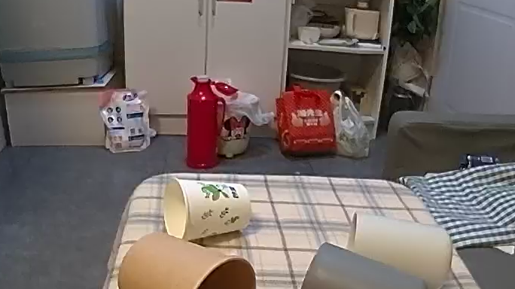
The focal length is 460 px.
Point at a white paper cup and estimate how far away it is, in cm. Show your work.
Location: (205, 208)
Opposite edges: (162, 210), (251, 204)
Size in pixels = √((251 - 162)² + (210 - 204)²) = 89 px
Physical size ≈ 10.0 cm
Distance = focal length × physical size / size in pixels = 460 × 10.0 / 89 = 51.7 cm
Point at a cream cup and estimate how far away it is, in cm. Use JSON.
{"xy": [403, 250], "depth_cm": 41.4}
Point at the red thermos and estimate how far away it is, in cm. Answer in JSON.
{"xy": [202, 123], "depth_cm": 175.0}
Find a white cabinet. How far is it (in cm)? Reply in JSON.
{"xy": [204, 35], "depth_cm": 189.2}
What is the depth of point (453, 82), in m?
1.920
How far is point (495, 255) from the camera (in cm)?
82.8
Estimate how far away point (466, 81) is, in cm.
178.7
